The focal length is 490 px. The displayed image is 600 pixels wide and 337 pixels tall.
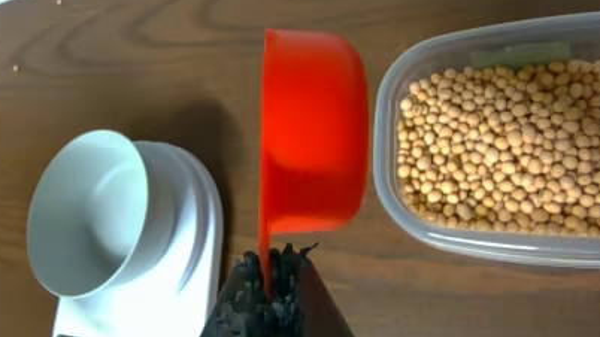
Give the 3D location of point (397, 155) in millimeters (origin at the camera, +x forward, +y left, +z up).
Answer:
(275, -54, 8)

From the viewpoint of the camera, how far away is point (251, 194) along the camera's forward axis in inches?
14.98

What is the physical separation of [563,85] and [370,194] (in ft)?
0.443

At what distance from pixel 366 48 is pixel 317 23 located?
52mm

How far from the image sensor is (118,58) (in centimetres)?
48.9

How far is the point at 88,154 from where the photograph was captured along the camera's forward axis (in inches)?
14.35

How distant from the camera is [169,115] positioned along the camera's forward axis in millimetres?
438

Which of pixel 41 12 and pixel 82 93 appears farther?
pixel 41 12

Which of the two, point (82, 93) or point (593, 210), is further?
point (82, 93)

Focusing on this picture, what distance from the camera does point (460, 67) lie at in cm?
27.9

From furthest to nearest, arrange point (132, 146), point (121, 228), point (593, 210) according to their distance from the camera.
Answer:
point (121, 228), point (132, 146), point (593, 210)

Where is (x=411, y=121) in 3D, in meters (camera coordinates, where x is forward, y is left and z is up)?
(0.280, -0.063, 0.027)

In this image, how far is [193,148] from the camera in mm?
417

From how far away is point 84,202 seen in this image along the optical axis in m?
0.387

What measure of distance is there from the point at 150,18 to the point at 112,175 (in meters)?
0.191

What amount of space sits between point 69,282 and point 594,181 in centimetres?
33.1

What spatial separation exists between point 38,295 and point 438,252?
0.366 metres

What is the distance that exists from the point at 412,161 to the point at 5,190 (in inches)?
17.97

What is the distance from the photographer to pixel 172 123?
1.426ft

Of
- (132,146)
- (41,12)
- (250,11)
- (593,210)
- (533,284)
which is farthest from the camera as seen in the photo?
(41,12)

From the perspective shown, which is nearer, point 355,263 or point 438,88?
point 438,88

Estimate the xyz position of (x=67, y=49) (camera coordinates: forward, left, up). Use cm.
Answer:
(53.0, 26.8, 13.7)

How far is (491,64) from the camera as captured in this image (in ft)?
0.902
